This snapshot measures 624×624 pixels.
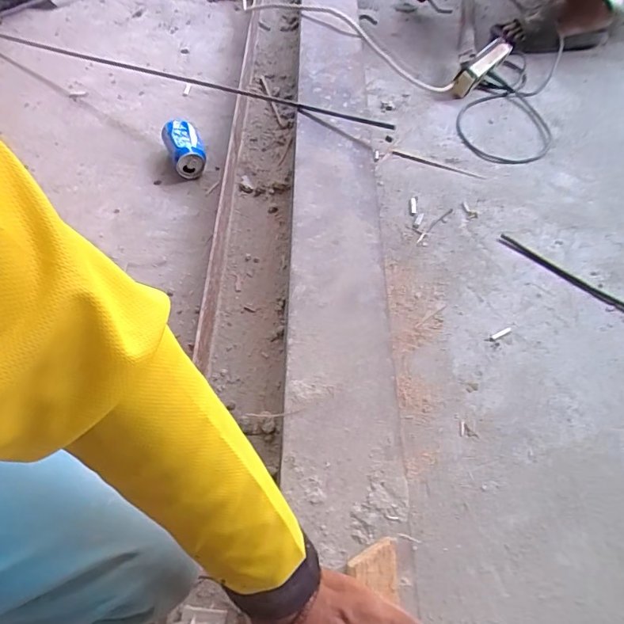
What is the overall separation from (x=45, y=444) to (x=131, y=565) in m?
0.192

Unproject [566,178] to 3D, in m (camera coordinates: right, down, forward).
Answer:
(0.484, -0.254, 0.873)

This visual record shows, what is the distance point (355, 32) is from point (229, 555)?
37.16 inches

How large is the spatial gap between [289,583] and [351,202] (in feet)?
1.571

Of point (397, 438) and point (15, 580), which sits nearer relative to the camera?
point (15, 580)

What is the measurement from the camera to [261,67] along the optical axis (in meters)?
1.023

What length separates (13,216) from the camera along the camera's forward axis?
0.160 metres

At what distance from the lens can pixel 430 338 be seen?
26.56 inches

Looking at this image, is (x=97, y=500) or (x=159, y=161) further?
(x=159, y=161)

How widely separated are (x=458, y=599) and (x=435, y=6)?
4.524ft

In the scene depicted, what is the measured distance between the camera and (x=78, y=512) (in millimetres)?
340

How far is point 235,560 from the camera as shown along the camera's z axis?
0.868 feet

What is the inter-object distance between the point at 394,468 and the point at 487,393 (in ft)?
0.820

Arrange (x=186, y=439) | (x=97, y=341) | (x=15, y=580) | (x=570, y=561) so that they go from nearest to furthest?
(x=97, y=341) → (x=186, y=439) → (x=15, y=580) → (x=570, y=561)

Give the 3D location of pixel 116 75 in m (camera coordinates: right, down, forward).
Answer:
(-0.456, -0.552, 1.073)

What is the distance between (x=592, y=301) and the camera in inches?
27.82

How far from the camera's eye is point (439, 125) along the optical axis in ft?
3.231

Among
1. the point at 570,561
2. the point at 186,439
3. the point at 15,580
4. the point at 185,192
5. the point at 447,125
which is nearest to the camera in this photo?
the point at 186,439

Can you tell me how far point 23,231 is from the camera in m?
0.161

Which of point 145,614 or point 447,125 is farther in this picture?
point 447,125

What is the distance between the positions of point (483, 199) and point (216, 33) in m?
0.824

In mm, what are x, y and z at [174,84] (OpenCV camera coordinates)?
(-310, -514, 1037)

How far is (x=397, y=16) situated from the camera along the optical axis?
4.418 ft
